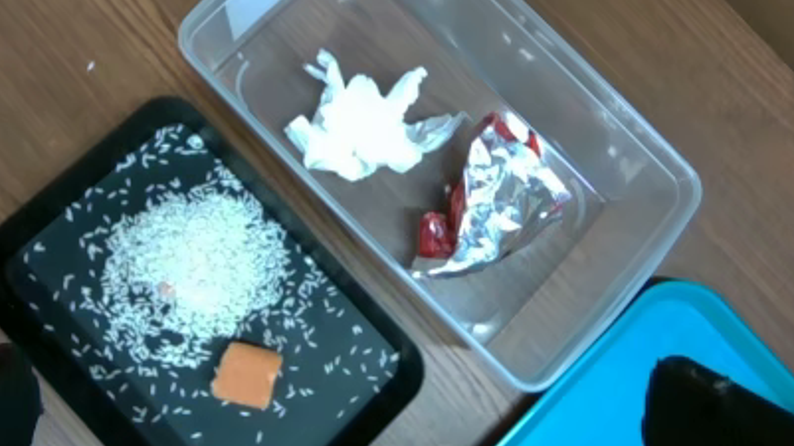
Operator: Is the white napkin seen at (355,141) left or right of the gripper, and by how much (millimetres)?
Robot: 9 to the right
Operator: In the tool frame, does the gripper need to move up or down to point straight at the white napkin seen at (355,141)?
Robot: down
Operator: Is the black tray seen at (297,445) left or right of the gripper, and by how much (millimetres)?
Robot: 31 to the left
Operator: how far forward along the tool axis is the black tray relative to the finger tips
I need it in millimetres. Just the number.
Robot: 242
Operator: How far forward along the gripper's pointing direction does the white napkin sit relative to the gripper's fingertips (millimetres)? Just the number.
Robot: 343
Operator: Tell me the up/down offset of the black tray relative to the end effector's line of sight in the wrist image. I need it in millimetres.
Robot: 308 down
